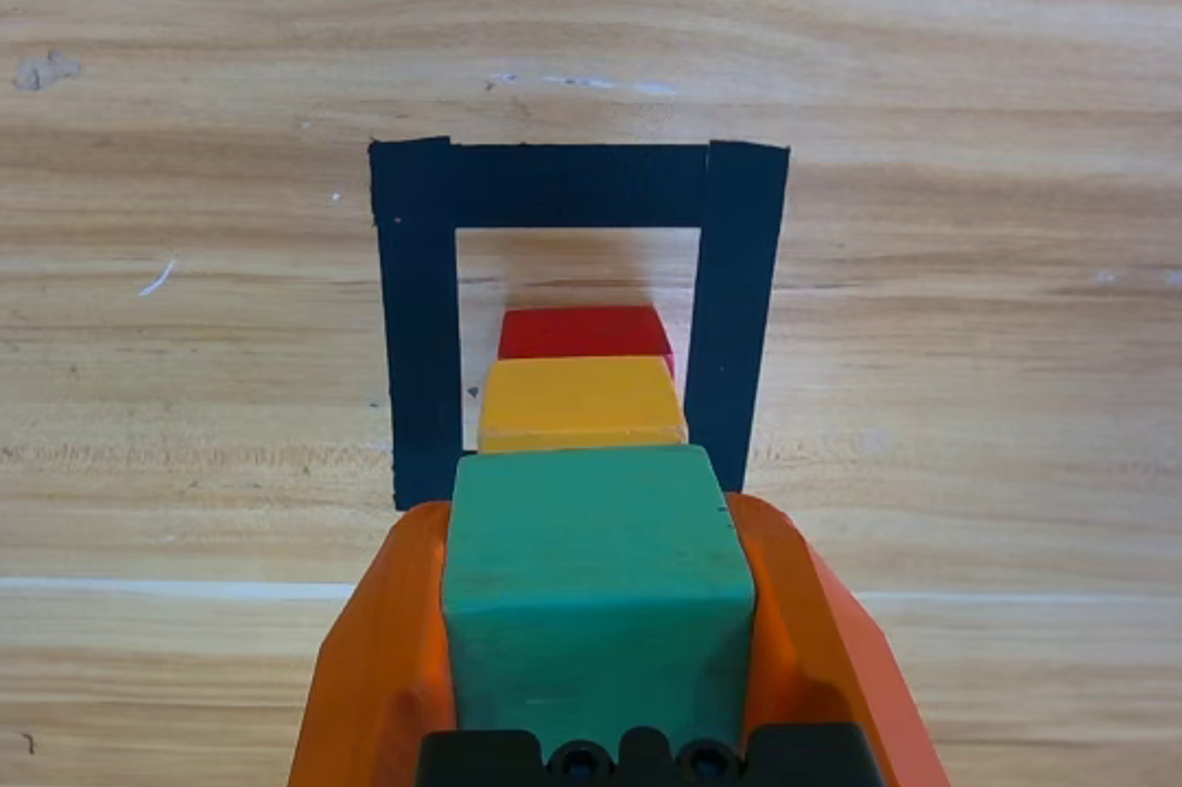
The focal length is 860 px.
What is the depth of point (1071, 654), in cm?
27.7
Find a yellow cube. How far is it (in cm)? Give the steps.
Pixel: (571, 401)
Edges: (484, 407), (676, 397)
Size in pixels = √((676 - 484)² + (407 - 397)²) = 192 px
True size ≈ 3.6 cm
Depth = focal length · true size / size in pixels = 860 · 3.6 / 192 = 16.1 cm
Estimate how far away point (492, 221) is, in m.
0.217
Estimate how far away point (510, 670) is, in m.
0.117
